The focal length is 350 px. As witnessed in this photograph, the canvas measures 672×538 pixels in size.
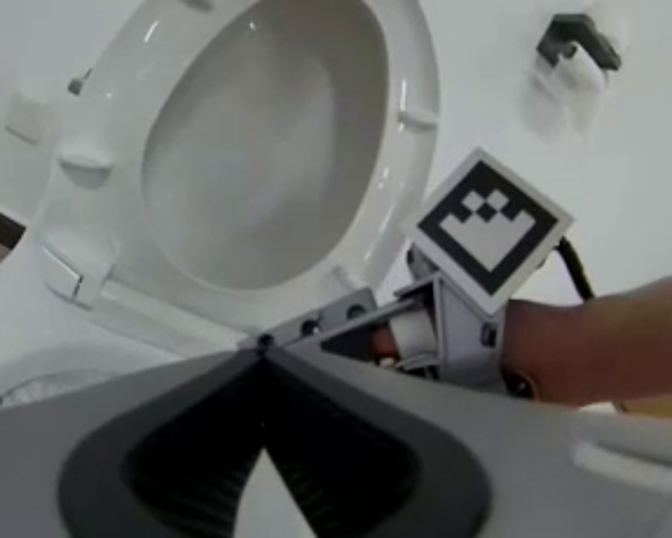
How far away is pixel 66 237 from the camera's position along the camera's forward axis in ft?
0.89

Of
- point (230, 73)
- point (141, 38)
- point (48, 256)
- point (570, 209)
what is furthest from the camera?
point (570, 209)

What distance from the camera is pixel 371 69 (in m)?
0.33

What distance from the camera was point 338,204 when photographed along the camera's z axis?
0.37 m

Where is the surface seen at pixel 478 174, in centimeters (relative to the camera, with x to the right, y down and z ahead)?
(7.6, -4.7, 18.1)

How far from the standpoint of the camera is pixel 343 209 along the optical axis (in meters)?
0.36

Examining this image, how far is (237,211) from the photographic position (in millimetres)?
374

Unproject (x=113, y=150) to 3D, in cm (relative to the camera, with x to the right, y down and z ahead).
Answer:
(-19.2, -9.8, 25.4)

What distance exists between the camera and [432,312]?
0.18 metres

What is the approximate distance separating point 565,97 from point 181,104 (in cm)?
86.5

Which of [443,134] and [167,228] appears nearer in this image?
[167,228]

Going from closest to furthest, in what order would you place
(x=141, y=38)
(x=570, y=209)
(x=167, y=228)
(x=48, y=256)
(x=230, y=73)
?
(x=141, y=38), (x=48, y=256), (x=230, y=73), (x=167, y=228), (x=570, y=209)

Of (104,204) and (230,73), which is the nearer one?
(104,204)

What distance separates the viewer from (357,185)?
0.36m

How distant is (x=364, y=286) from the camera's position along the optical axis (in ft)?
1.28

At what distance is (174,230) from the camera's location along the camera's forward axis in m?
0.35

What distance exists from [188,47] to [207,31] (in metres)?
0.02

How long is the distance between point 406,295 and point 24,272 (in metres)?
0.35

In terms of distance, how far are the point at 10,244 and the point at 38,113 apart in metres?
0.35

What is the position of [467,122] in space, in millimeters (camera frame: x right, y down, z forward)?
(293, -300, 721)

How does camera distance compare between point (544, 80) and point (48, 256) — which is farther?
point (544, 80)

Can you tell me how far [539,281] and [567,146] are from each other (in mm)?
406

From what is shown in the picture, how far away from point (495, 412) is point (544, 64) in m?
0.88
